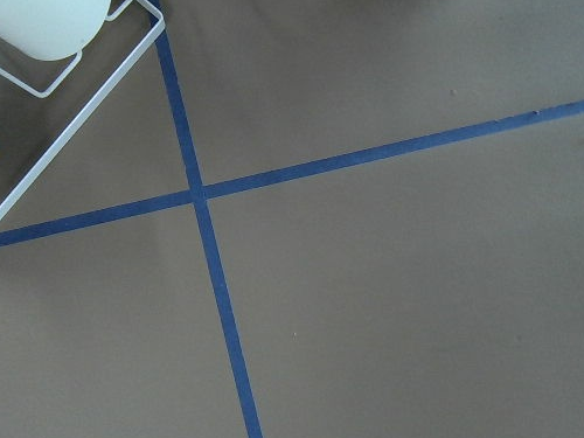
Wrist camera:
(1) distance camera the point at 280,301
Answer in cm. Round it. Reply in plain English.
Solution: Around 39 cm.
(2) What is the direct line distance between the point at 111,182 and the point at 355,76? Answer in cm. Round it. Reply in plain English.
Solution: 20 cm or so.
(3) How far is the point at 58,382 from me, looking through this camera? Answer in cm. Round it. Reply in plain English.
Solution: 37 cm, roughly.
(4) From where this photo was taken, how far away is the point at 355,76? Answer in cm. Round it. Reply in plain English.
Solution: I'd estimate 42 cm.
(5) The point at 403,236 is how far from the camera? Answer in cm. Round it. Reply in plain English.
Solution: Estimated at 41 cm.
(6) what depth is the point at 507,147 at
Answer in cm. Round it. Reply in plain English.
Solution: Somewhere near 42 cm.
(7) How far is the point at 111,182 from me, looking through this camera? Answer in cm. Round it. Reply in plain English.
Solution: Maybe 39 cm.
